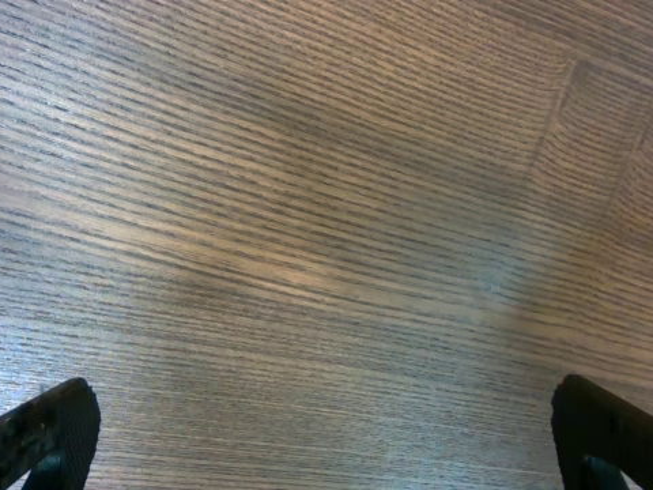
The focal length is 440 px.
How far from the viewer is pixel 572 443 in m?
0.086

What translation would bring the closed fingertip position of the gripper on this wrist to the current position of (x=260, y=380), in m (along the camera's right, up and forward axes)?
(-0.021, -0.010, 0.048)

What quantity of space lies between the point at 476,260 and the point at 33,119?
0.454 feet

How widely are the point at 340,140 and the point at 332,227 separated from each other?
27 mm

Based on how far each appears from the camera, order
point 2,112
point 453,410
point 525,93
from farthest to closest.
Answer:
point 453,410, point 525,93, point 2,112

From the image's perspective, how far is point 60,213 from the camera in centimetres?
12.0

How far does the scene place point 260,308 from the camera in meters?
0.138

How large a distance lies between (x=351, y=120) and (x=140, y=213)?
67 mm

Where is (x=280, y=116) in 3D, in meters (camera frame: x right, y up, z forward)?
(-0.013, 0.037, 0.128)

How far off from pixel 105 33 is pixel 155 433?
0.118 meters

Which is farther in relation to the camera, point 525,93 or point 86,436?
point 525,93

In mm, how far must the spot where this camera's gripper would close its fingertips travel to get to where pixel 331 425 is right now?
64

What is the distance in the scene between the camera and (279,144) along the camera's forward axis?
0.423ft

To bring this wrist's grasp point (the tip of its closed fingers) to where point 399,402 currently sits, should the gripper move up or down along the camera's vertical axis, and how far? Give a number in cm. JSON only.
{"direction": "down", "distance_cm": 2.2}

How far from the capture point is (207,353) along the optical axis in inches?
5.41

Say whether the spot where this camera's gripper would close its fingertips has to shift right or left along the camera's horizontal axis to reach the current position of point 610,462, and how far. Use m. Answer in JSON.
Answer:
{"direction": "right", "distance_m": 0.049}

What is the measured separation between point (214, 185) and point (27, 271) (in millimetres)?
56

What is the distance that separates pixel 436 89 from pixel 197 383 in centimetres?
11.8

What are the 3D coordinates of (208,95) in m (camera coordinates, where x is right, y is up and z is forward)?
(-0.033, 0.041, 0.122)

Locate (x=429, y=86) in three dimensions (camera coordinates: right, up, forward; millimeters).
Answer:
(31, 49, 135)

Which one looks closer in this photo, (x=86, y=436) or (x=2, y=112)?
(x=86, y=436)

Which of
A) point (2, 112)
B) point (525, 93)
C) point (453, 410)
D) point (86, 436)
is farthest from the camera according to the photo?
point (453, 410)

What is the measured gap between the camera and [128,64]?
0.116 metres

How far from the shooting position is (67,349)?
12.8 centimetres

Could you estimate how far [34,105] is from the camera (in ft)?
0.373

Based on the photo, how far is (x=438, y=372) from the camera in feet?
0.517

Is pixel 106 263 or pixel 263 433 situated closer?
pixel 106 263
